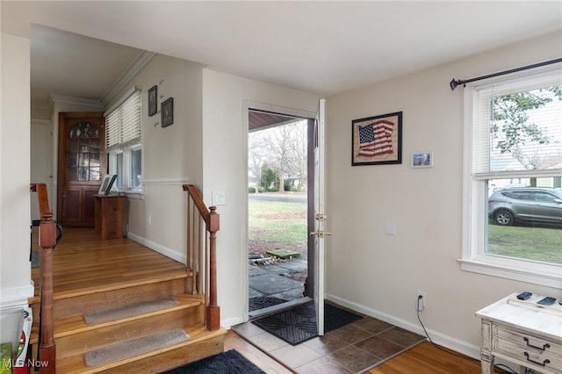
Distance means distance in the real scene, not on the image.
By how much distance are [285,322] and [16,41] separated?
3.07 metres

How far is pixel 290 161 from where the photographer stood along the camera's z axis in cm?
793

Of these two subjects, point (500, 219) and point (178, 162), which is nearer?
point (500, 219)

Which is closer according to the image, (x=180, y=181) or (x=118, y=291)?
(x=118, y=291)

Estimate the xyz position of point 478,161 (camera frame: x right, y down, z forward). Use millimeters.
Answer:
(1547, -203, 2635)

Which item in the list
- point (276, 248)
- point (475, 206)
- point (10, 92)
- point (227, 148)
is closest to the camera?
point (10, 92)

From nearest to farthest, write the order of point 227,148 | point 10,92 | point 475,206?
point 10,92 → point 475,206 → point 227,148

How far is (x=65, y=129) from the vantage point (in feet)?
19.7

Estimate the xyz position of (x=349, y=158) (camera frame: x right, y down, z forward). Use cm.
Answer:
(74, -31, 364)

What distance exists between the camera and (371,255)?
11.2ft

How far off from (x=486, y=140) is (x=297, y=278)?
9.96 ft

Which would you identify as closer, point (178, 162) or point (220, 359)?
point (220, 359)

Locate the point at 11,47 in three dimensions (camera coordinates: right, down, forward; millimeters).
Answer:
(-1755, -907, 2189)

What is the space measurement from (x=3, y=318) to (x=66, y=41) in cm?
292

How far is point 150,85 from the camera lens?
415 cm

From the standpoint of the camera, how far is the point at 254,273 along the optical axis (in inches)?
198

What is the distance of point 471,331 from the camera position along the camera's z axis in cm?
262

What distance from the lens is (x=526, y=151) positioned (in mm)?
2396

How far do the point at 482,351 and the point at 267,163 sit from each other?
6544 millimetres

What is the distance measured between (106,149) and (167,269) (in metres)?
3.80

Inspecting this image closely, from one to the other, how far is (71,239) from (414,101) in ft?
15.9

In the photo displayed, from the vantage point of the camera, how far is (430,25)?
2123 millimetres

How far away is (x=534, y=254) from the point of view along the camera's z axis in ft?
7.81
